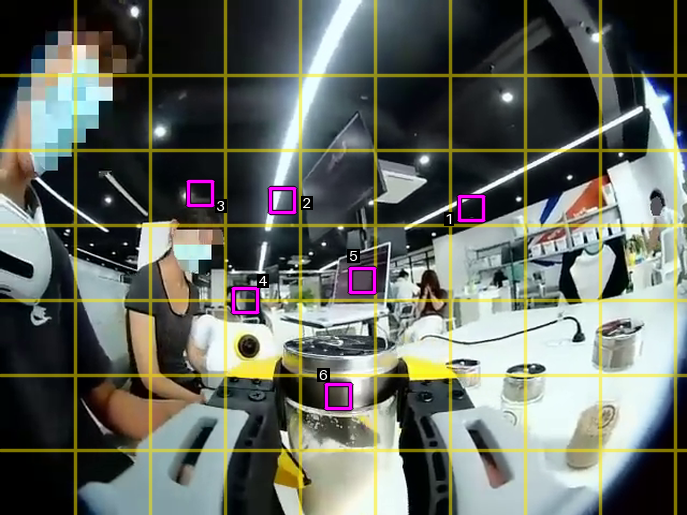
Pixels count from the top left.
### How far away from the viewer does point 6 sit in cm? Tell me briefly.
Looks like 8 centimetres.

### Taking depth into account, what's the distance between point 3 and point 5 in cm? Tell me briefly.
roughly 415 centimetres

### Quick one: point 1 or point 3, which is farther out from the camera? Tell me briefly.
That would be point 1.

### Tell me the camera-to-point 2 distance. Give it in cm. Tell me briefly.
The camera is 432 centimetres from point 2.

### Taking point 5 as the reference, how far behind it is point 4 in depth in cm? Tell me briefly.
I'd say 246 centimetres.

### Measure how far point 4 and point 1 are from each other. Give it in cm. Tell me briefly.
Roughly 520 centimetres in a straight line.

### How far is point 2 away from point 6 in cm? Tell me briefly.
Close to 455 centimetres.

